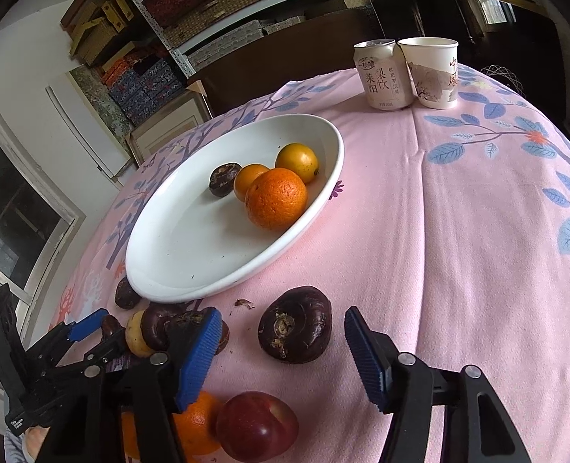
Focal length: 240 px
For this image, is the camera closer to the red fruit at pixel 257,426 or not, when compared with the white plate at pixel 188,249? Yes.
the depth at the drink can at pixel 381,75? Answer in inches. 9 in.
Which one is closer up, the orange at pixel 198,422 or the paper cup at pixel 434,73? The orange.
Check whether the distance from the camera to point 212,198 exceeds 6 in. Yes.
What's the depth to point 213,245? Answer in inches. 8 in.
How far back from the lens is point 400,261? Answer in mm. 137 mm.
